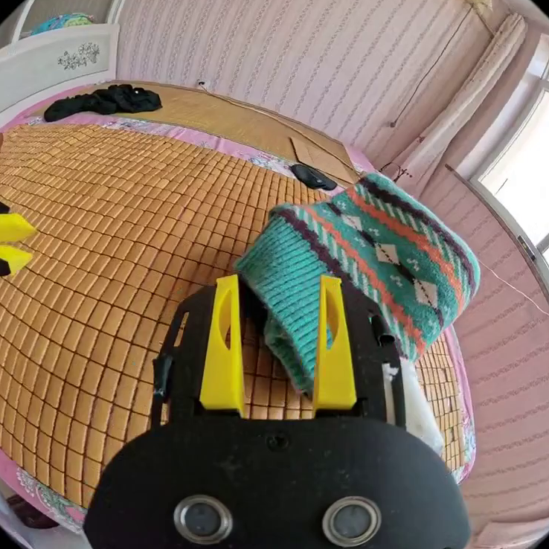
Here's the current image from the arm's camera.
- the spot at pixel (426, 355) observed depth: 44 centimeters.
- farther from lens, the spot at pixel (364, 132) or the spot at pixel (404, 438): The spot at pixel (364, 132).
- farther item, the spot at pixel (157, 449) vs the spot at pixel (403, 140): The spot at pixel (403, 140).
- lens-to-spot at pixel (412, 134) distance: 131 centimeters.
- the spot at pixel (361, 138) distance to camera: 147 centimeters.
